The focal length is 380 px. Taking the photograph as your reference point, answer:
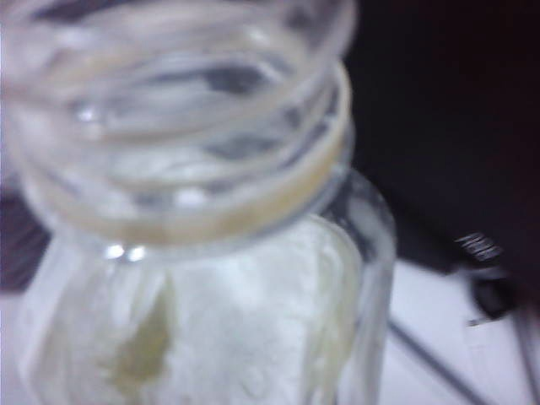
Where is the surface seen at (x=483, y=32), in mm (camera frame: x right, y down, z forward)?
(114, -92, 209)

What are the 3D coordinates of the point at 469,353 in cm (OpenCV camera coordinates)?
(16.7, 13.1, 33.1)

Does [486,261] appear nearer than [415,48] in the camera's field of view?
No

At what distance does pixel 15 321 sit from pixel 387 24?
0.955 ft

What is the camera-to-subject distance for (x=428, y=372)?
307mm

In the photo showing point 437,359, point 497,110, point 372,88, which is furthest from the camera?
point 437,359

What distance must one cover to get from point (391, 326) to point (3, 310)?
0.912ft

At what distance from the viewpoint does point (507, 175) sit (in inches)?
9.54

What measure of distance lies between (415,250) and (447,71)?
0.17 metres

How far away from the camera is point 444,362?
0.32 m

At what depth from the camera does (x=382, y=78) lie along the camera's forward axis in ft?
0.84

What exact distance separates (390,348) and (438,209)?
118 millimetres

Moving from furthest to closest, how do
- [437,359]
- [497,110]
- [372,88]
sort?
[437,359] > [372,88] > [497,110]

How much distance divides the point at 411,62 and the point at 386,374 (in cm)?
22.5

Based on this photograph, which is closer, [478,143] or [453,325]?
[478,143]

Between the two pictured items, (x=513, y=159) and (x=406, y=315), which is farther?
(x=406, y=315)

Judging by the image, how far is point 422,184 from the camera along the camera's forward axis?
280 millimetres

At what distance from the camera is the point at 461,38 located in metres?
0.22

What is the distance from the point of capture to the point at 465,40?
0.710 feet

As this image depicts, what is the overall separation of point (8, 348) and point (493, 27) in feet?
1.07

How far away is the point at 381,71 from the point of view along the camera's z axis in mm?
254

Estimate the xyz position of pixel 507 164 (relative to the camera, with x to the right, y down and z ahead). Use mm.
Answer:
(144, -22, 239)

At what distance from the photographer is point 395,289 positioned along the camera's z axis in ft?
1.13
